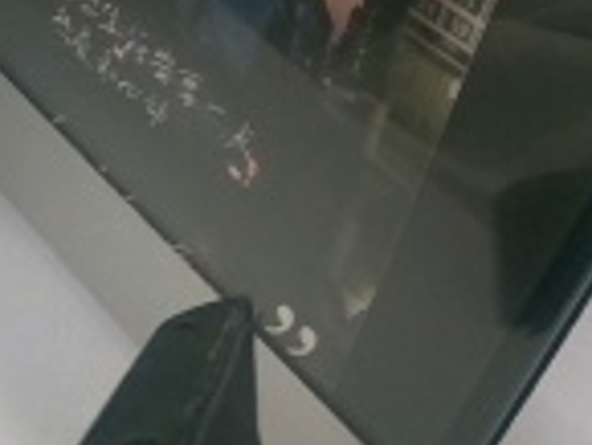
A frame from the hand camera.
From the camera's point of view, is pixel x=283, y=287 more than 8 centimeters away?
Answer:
yes
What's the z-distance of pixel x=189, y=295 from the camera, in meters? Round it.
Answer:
0.16 meters
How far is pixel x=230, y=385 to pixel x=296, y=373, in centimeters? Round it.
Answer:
6 centimeters
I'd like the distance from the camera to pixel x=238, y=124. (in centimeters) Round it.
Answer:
14 centimeters
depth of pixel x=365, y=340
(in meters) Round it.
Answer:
0.13 meters
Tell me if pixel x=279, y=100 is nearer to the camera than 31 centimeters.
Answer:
yes
